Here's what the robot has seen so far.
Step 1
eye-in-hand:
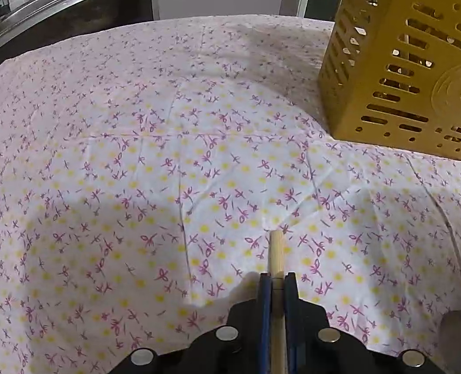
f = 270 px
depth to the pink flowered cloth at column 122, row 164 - 157 millimetres
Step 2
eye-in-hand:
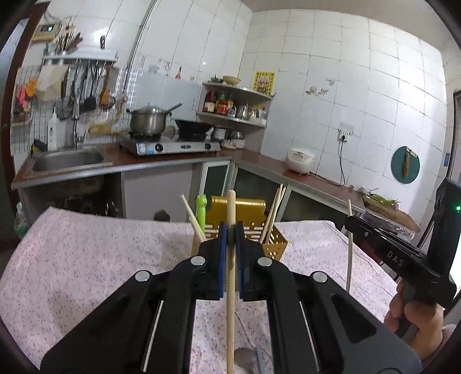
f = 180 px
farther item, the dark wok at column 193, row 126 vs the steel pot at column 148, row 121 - The dark wok
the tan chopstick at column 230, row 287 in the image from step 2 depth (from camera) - 109 millimetres
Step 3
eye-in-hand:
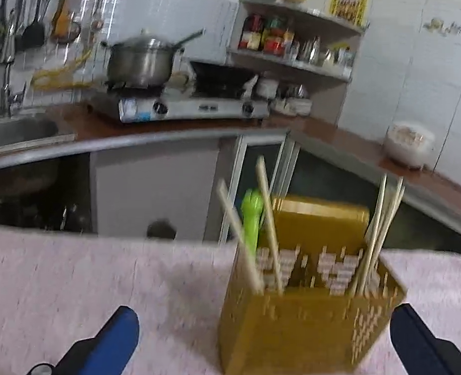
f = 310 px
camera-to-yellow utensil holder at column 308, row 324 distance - 237 millimetres
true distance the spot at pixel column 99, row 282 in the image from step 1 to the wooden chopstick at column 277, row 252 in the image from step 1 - 91 millimetres
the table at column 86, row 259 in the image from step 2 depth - 252 millimetres
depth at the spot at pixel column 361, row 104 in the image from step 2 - 1216 millimetres
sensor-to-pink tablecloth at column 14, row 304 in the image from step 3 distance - 276 millimetres
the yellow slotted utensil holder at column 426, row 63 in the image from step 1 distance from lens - 118 millimetres
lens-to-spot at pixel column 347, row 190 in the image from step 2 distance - 1314 millimetres
